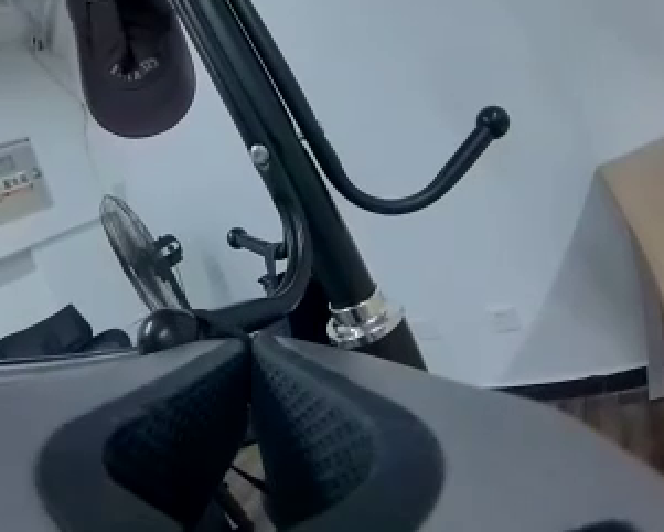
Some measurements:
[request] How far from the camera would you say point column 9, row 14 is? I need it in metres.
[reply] 1.304 metres.
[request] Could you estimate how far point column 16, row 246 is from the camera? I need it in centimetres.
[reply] 175.9 centimetres.
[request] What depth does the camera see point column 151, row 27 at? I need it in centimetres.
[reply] 31.8 centimetres.
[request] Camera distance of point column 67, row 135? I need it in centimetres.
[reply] 203.3 centimetres.
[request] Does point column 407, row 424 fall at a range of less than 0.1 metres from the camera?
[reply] Yes.
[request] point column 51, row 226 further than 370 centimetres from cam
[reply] No.
